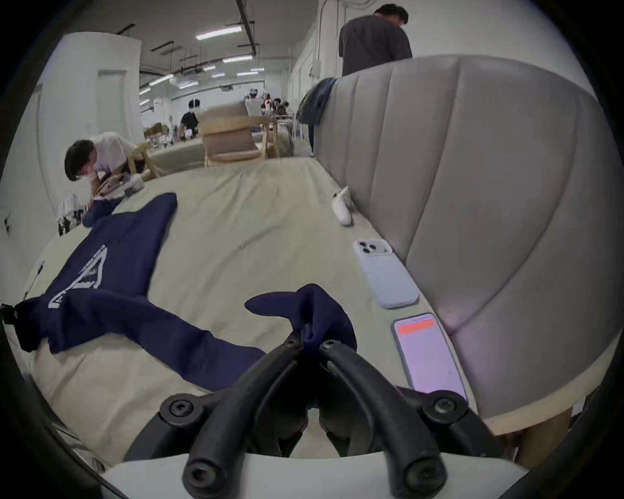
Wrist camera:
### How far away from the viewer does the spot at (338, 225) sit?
about 41.5 cm

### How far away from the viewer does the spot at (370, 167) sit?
about 37.6 cm

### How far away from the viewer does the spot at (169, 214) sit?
about 43.1 cm

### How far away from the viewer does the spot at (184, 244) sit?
about 34.7 cm

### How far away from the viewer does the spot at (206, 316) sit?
about 23.2 cm

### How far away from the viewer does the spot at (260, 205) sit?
about 47.5 cm

